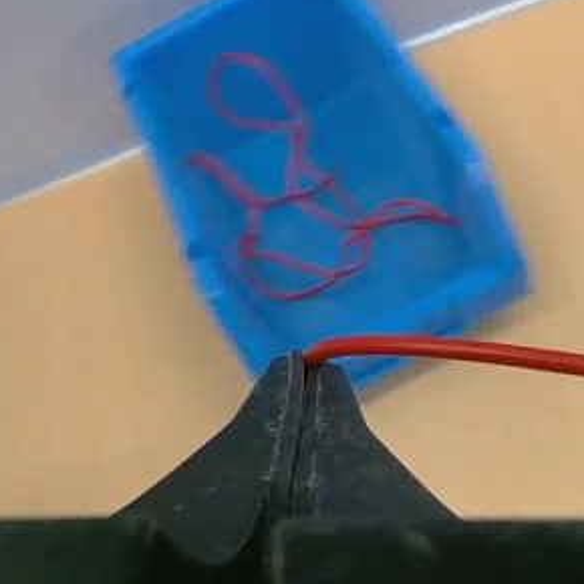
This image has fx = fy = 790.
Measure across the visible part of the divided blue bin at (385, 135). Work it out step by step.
Actual size: about 14.9 cm
Edge pixels: (185, 247), (445, 107)
Apparent size = sqrt((445 - 185)^2 + (247 - 107)^2) = 295 px
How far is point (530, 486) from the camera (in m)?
0.41
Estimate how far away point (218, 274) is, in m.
0.39
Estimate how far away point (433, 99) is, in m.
0.40
